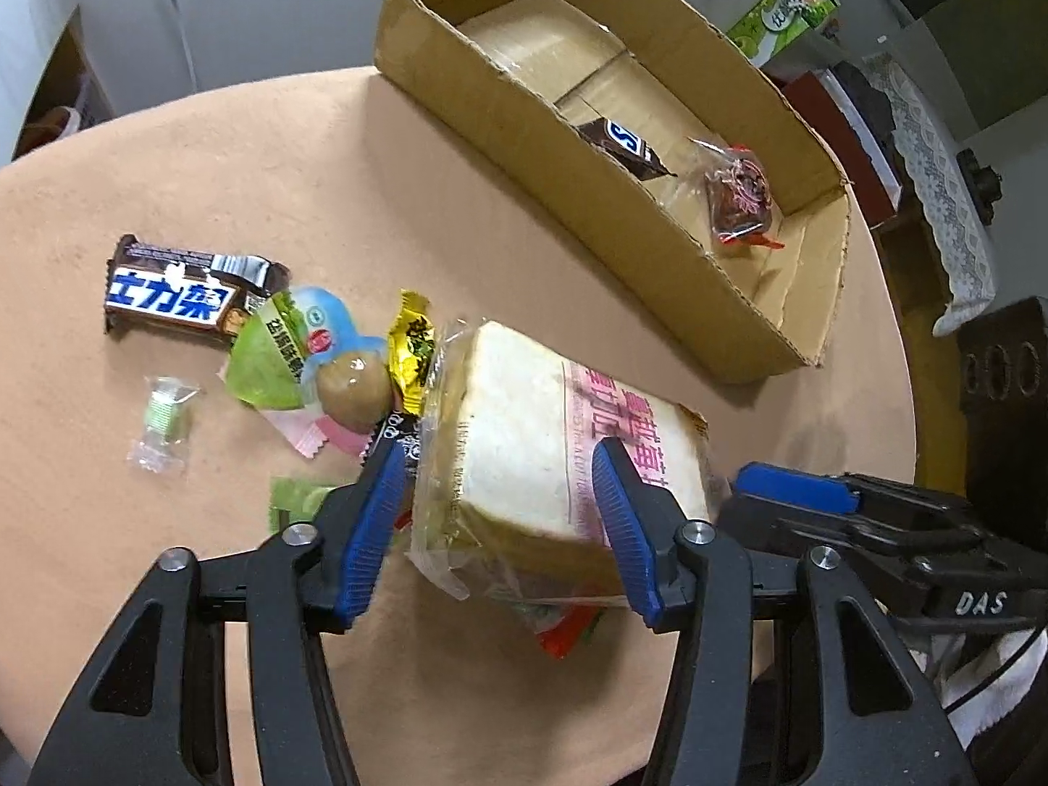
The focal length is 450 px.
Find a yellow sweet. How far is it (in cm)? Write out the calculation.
Position in the image: (412, 352)
Edge pixels: (411, 290), (411, 415)
Size in the image = 415 - 290 = 125 px
Physical size ≈ 4.4 cm
Depth = focal length × physical size / size in the image = 450 × 4.4 / 125 = 15.8 cm
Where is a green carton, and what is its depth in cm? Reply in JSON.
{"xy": [785, 19], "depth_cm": 54.0}
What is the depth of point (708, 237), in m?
0.23
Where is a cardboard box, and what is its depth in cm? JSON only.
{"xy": [437, 48], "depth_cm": 15.3}
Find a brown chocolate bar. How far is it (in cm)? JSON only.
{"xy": [184, 294], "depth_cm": 13.0}
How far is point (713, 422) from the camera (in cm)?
21.6
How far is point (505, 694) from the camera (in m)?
0.15
